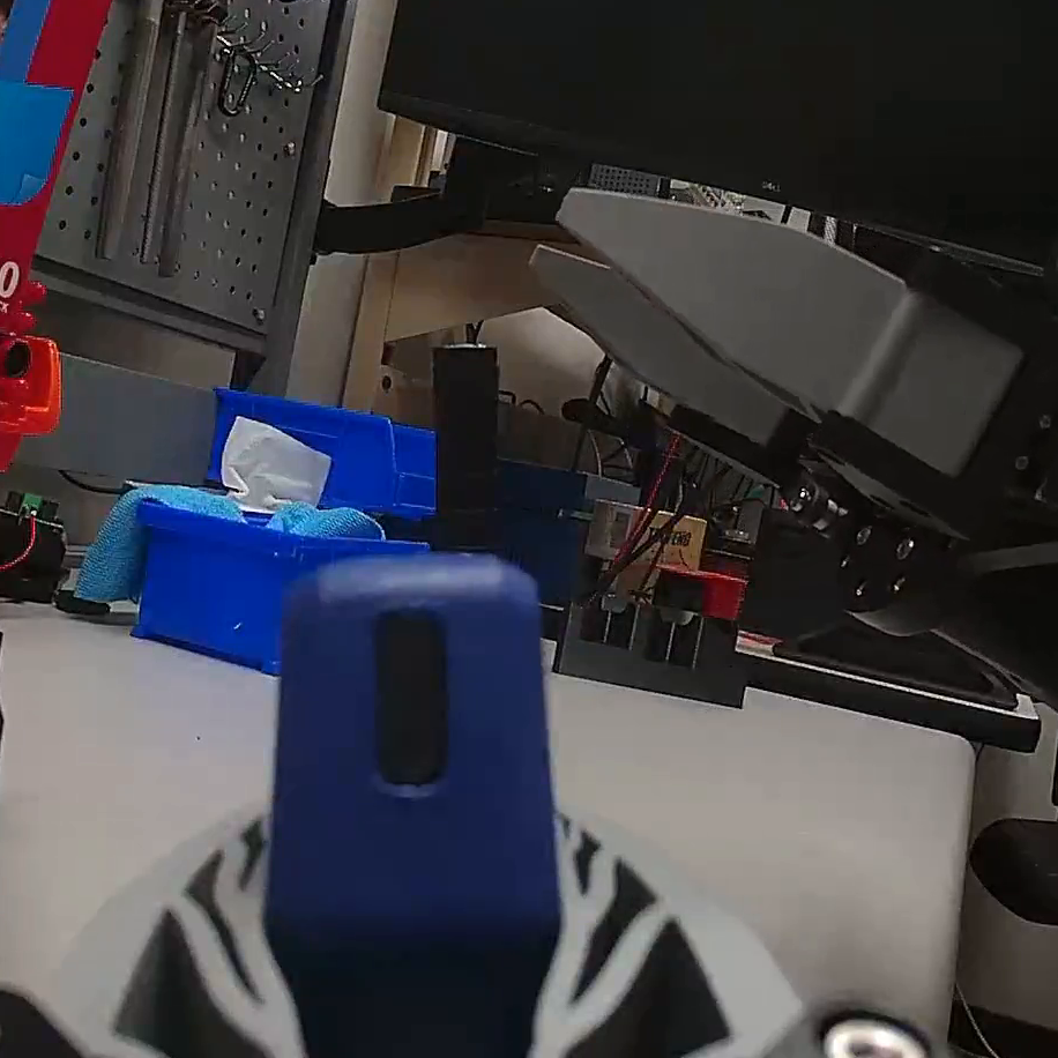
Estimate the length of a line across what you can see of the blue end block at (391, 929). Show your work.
True size: about 2.3 cm
Endpoints: (267, 929), (558, 929)
Size in pixels = 558 - 267 = 291 px
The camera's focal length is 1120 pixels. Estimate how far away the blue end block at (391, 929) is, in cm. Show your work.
Depth = focal length * true size / size in pixels = 1120 * 2.3 / 291 = 8.9 cm
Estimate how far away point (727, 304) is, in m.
0.190
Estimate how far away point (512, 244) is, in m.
1.247
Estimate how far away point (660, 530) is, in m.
1.215
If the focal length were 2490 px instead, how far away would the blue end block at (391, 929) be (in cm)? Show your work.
Depth = focal length * true size / size in pixels = 2490 * 2.3 / 291 = 19.7 cm
